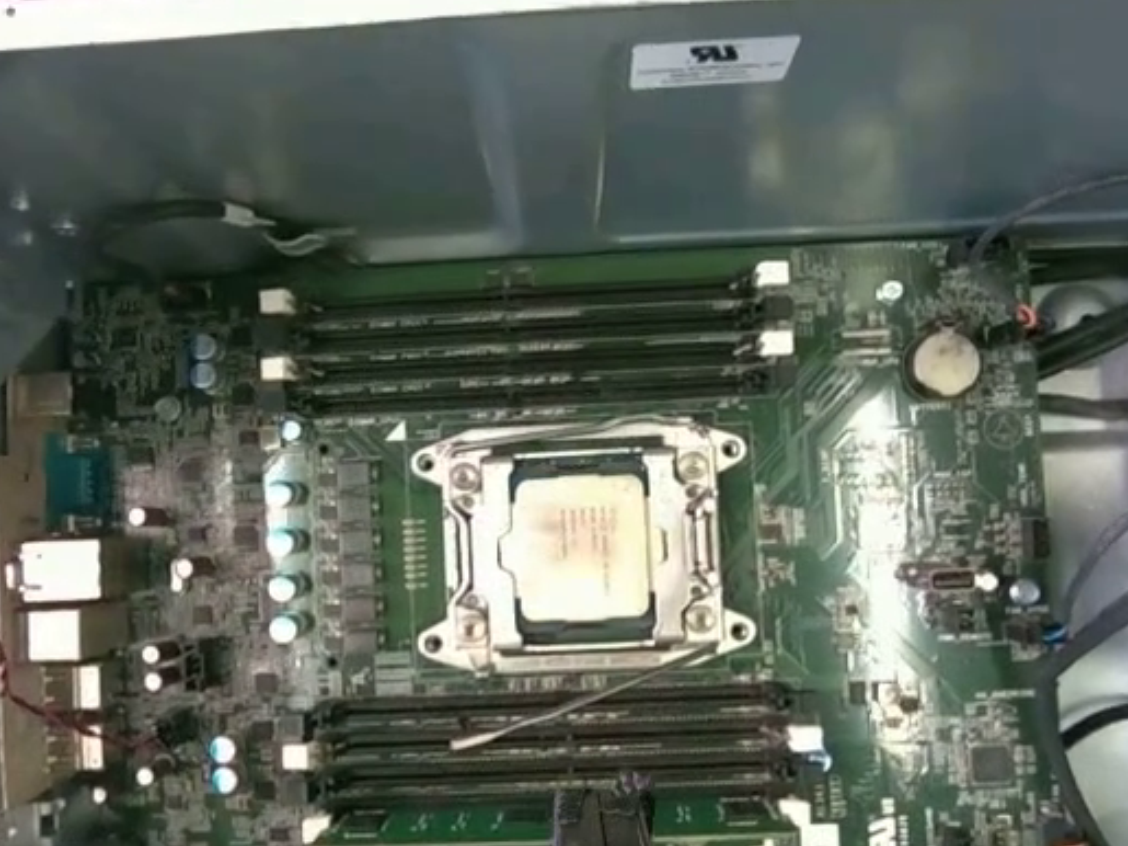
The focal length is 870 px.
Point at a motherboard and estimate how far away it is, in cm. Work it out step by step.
Pixel: (712, 489)
Endpoints: (132, 630), (1040, 595)
Span in the image = √((1040 − 132)² + (630 − 595)²) = 909 px
Physical span ≈ 28.3 cm
Depth = focal length × physical span ÷ span in the image = 870 × 28.3 ÷ 909 = 27.1 cm
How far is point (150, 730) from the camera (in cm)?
27.0
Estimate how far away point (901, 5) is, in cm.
12.7
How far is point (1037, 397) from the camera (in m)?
0.269
